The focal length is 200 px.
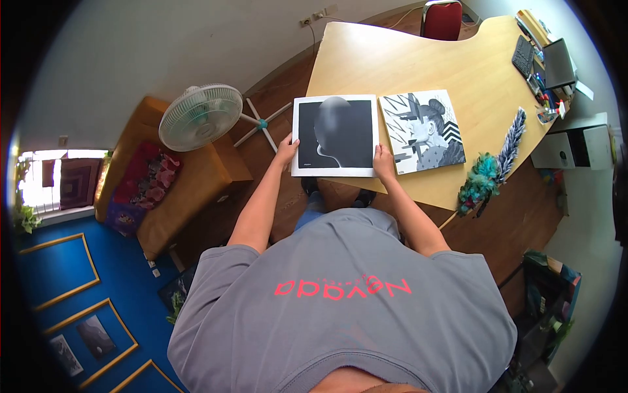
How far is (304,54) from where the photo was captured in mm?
1348

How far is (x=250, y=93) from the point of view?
1.44 metres

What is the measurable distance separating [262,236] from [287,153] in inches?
11.26

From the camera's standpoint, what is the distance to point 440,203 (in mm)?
669

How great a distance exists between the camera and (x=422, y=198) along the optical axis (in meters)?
0.68

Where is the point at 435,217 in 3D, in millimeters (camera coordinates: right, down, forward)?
(930, 182, 1445)

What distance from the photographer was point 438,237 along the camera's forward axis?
397mm

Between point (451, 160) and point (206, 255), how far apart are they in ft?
2.64

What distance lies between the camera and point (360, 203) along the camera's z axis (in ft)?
4.54

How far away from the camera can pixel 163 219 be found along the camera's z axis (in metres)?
1.19

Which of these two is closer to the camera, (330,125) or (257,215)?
(257,215)

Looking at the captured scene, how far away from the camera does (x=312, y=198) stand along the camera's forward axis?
1395 mm

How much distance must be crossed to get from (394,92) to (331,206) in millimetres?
865

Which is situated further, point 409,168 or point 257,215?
point 409,168

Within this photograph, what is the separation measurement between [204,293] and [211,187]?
1116 mm

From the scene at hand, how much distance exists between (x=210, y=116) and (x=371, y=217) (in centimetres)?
81.4

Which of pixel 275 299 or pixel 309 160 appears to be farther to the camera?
pixel 309 160

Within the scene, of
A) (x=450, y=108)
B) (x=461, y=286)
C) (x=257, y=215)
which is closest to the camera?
(x=461, y=286)

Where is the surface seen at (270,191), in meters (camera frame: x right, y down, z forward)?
(-0.132, -0.009, 0.514)

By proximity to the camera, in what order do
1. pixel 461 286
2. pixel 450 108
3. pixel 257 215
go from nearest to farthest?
pixel 461 286
pixel 257 215
pixel 450 108

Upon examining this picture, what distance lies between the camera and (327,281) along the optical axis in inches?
10.48

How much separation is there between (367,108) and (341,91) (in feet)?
0.47

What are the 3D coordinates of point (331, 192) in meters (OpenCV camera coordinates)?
(0.066, -0.017, 1.400)
